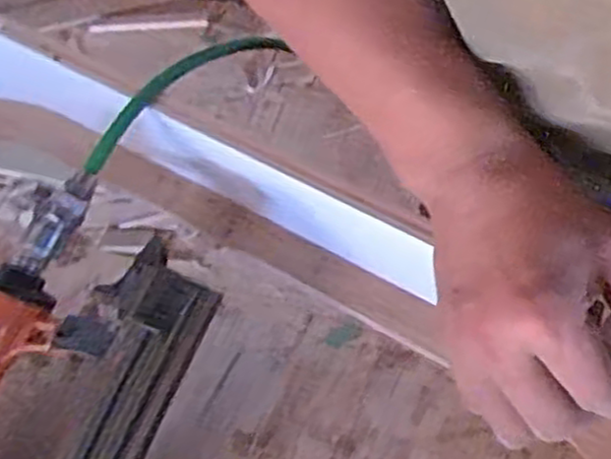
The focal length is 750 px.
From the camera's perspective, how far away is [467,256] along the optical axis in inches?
12.53

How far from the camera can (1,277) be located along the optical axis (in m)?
0.448

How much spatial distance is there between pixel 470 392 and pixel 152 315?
18.0cm

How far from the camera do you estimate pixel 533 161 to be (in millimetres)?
318

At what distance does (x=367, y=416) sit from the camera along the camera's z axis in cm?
44.2

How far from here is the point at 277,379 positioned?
0.468 metres

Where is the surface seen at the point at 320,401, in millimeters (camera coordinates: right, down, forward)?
(12, 102, 454)

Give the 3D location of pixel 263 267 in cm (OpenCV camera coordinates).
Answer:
(-2.3, 2.5, 50.0)

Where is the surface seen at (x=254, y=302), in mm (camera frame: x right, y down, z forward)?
(-28, 46, 492)

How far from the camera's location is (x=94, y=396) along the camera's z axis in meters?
0.427

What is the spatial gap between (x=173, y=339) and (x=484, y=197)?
0.194 meters

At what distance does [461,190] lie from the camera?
1.066 feet

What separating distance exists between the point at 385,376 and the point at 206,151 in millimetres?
178

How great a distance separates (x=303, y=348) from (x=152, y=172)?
0.567 ft

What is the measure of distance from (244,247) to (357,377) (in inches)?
4.56

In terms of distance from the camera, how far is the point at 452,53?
33.3cm

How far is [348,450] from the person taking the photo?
0.437m
